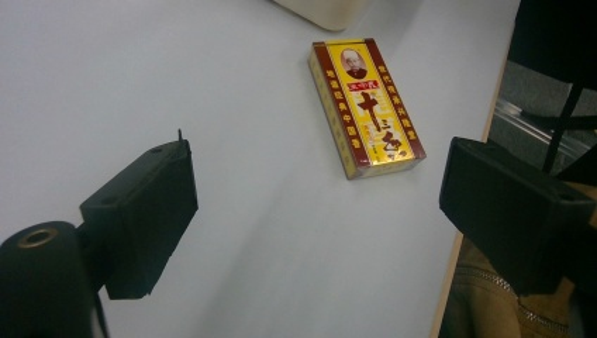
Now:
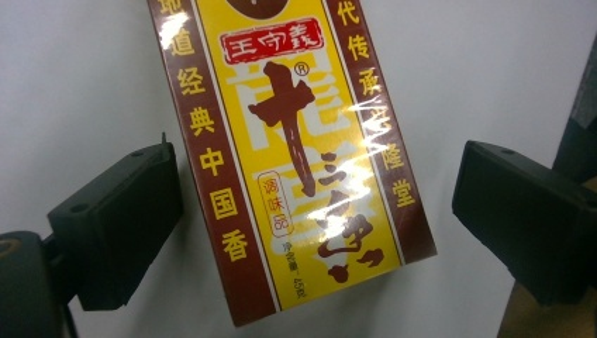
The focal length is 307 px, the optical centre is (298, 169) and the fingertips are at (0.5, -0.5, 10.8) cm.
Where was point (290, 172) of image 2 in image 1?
[372, 124]
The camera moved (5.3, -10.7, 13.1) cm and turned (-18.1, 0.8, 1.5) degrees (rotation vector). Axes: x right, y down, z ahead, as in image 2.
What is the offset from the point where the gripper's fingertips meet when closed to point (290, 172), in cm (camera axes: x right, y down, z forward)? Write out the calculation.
In image 1: (372, 124)
Lens distortion: small
Corrected for the turn = (372, 124) rotated by (18.1, -0.8, -1.5) degrees = (372, 15)
Shift in y = 15 − 172 = -157 px
Pixels from centre = 15 − 169 = -154 px
Depth = (focal length × move down − pixels from centre × move ahead) ÷ shift = (307 × (-10.7) − (-154) × 13.1) ÷ (-157) = (-3284.9 − (-2017.4)) ÷ (-157) = -1267.5 ÷ (-157) = 8.1 cm
Right of the camera = (x − centre x) × depth ÷ focal length = (290 − 298) × 8.1 ÷ 307 = -0.2 cm
Down from the camera = (y − centre y) × depth ÷ focal length = (172 − 169) × 8.1 ÷ 307 = 0.1 cm
Offset = (right, down, depth) − fingertips = (-0.2, 0.1, 8.1) − (0.5, -0.5, 10.8) = (-0.7, 0.6, -2.7) cm
Would closing now pinch that exact spot? maybe
